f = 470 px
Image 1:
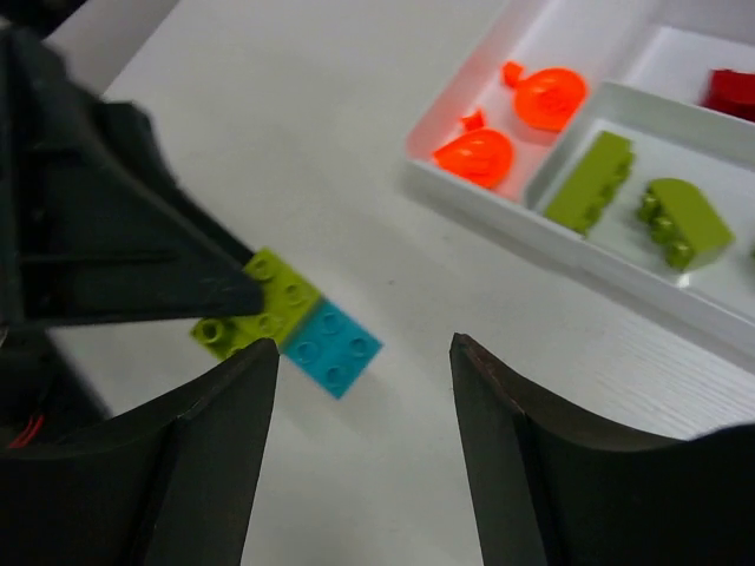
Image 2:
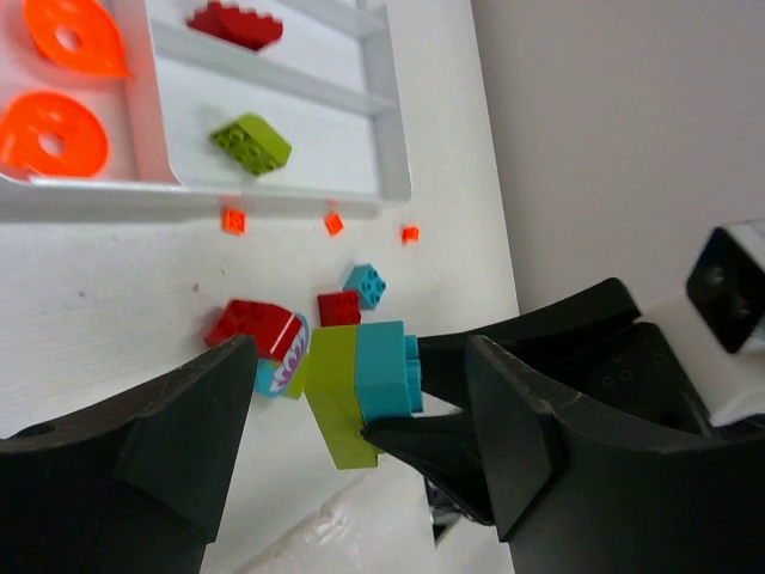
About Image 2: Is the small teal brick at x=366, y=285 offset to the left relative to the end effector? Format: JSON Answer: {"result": true}
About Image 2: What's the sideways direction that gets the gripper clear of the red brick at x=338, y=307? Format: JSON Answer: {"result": "right"}
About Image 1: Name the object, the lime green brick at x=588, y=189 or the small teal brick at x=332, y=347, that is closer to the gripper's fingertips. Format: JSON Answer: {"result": "small teal brick"}
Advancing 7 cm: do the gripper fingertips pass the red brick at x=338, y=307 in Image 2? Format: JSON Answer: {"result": false}
